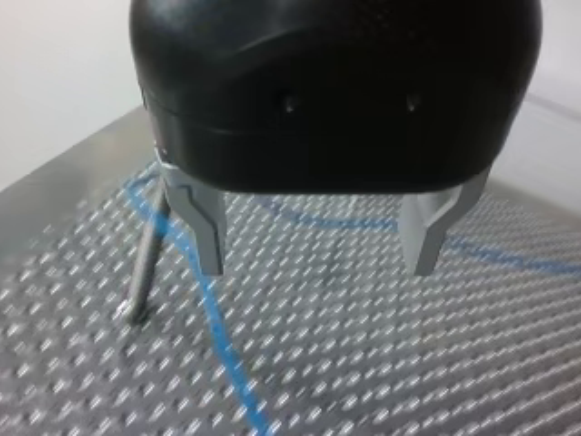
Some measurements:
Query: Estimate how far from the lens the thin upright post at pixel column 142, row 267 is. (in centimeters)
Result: Depth: 31.1 centimeters.
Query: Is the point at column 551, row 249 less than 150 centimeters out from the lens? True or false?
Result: True.
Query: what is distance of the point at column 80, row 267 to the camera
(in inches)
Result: The depth is 13.7 inches.
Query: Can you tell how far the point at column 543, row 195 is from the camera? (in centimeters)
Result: Around 119.8 centimeters.
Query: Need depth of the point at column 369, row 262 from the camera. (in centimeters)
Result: Depth: 47.0 centimeters.
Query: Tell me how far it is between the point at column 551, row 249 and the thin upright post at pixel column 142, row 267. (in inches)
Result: It's about 18.8 inches.
